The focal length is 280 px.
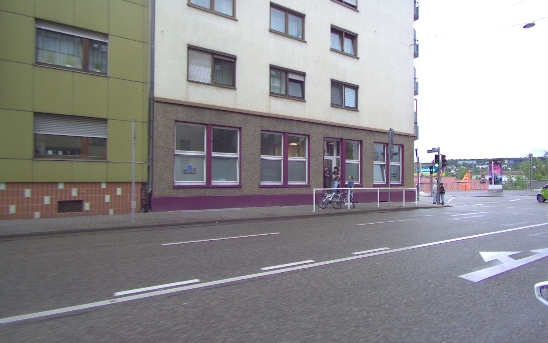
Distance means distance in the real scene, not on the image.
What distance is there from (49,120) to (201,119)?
5289mm

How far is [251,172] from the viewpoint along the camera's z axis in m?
13.5

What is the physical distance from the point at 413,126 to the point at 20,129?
22518mm

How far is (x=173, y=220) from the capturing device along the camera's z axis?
369 inches

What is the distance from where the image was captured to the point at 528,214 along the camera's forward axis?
11761 mm

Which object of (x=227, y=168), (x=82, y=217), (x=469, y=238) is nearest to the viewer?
(x=469, y=238)

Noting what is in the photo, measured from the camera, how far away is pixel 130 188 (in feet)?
35.8

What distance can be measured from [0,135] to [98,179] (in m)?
2.97

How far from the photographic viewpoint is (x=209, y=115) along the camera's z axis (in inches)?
490

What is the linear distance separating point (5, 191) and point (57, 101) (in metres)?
3.23

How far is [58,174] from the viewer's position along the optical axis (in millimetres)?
9711

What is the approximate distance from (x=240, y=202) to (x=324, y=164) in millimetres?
5645

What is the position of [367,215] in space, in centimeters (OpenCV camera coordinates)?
(364, 161, 1120)

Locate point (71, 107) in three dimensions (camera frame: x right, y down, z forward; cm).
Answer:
(-719, -221, 987)

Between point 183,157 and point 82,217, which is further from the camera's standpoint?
point 183,157

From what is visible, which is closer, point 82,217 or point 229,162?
point 82,217

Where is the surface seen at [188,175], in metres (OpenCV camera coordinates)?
(-3.80, 0.08, 12.22)

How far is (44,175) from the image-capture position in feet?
31.2

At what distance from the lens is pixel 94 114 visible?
404 inches

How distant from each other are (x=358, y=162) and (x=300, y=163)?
434 cm

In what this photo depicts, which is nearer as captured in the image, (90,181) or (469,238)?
(469,238)

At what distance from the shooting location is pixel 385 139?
725 inches

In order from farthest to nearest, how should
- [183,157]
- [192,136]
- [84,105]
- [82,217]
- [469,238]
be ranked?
[192,136], [183,157], [84,105], [82,217], [469,238]
